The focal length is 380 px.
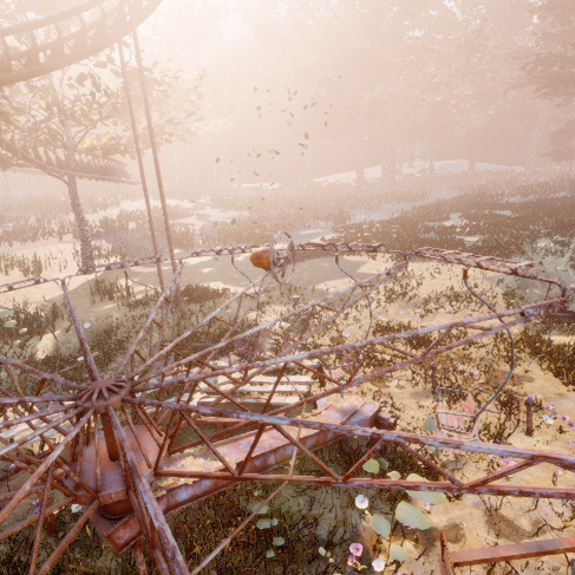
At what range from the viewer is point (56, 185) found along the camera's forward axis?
6107 centimetres

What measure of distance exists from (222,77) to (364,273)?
146 feet

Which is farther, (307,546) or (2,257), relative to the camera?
(2,257)

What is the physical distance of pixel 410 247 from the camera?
2116cm

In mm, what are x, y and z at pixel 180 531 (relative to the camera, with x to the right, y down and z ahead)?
(-1631, 3609, 5844)

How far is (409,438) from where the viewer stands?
2.65 metres

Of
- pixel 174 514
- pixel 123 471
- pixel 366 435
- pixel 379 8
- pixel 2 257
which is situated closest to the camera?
pixel 366 435

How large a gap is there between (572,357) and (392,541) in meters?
7.31

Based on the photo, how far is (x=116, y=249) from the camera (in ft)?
88.5

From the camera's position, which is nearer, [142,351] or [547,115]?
[142,351]

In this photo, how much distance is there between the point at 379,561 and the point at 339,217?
35.8 m

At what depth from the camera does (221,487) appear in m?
5.22

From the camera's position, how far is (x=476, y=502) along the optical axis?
21.7 feet

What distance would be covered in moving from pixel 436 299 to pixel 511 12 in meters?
68.3

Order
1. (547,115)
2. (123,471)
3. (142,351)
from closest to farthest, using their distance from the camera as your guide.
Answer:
(123,471)
(142,351)
(547,115)

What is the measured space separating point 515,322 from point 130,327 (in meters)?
13.7

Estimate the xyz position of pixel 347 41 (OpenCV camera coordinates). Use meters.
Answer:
(8.93, -37.02, 54.76)

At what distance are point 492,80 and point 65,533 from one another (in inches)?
2699

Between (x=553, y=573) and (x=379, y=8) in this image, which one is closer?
(x=553, y=573)

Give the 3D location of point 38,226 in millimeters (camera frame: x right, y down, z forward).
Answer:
(-23325, -5762, 32948)

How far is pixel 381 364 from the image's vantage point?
35.4ft

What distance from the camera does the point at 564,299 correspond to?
13.5 ft

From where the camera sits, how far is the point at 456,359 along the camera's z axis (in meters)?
11.0
